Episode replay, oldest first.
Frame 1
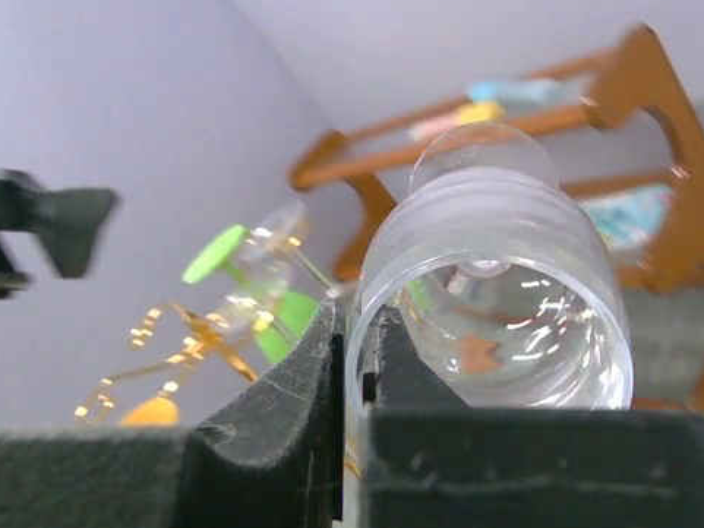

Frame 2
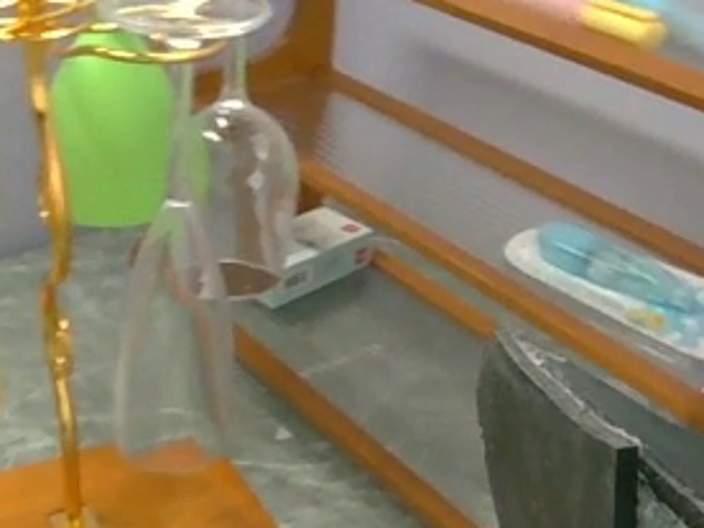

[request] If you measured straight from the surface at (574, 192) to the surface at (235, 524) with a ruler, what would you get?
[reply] Approx. 308 mm.
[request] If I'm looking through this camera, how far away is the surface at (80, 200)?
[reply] Approx. 611 mm.
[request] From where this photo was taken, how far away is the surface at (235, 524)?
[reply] Approx. 646 mm.
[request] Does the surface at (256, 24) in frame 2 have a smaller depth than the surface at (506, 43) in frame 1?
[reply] Yep.
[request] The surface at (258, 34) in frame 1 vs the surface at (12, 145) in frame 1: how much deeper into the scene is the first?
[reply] Approx. 169 mm.
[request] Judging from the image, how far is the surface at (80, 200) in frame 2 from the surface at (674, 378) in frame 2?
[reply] Approx. 326 mm.
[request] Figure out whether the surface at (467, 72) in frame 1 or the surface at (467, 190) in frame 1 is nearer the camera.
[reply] The surface at (467, 190) in frame 1.
